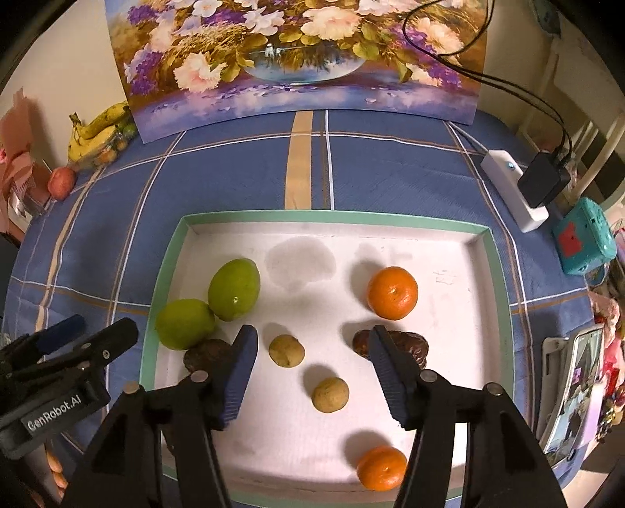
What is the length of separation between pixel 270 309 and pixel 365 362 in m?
0.085

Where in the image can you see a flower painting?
(297, 59)

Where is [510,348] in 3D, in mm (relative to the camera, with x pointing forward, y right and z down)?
(135, 161, 65)

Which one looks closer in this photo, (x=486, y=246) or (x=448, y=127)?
(x=486, y=246)

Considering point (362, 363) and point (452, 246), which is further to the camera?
point (452, 246)

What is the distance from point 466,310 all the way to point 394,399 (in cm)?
15.0

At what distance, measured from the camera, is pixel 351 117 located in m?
0.291

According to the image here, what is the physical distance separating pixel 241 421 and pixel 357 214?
0.626 ft

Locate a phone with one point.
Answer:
[574, 391]

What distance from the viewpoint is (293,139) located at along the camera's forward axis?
0.271 m

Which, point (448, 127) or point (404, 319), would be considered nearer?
point (404, 319)

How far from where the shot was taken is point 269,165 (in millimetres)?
250

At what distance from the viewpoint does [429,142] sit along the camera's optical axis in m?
0.267

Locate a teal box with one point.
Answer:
[585, 235]

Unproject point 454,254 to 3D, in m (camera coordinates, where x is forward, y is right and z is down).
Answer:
(0.199, 0.135, -0.013)

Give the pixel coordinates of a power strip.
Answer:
(511,188)

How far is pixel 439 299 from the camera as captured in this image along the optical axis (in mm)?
183

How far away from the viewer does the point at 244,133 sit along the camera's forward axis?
0.289 meters

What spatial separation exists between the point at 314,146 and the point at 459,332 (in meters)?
0.250

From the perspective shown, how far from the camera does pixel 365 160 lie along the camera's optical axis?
0.811ft

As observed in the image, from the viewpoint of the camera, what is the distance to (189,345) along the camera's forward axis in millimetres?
157
